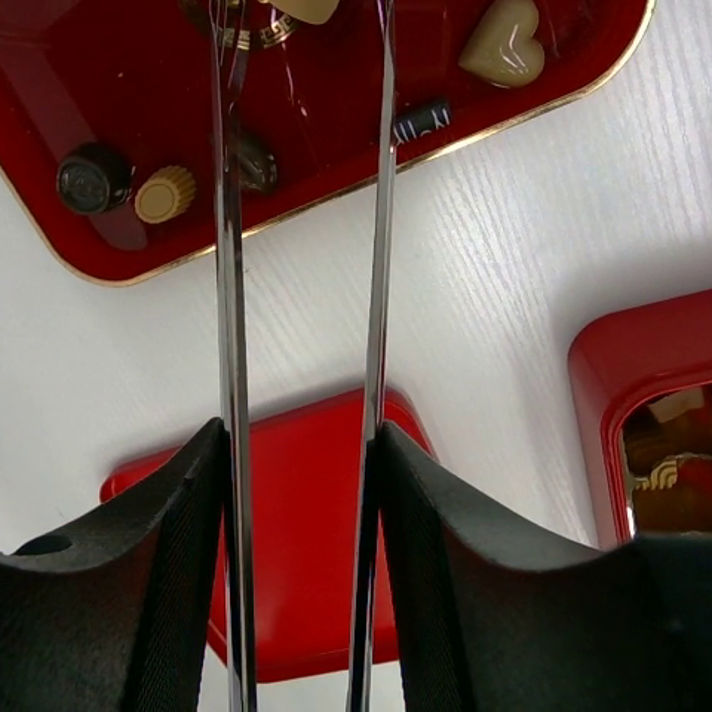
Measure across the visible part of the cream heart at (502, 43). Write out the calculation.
Real size ≈ 2.5 cm
Endpoints: (467, 43), (540, 43)
Size in the image = 540 − 467 = 73 px
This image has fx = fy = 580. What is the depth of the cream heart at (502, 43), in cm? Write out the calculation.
Distance = focal length × real size / size in the image = 580 × 2.5 / 73 = 19.9 cm
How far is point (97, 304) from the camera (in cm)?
27.8
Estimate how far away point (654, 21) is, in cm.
19.6
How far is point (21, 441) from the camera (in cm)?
32.7
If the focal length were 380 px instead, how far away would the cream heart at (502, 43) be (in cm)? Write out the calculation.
Distance = focal length × real size / size in the image = 380 × 2.5 / 73 = 13.0 cm
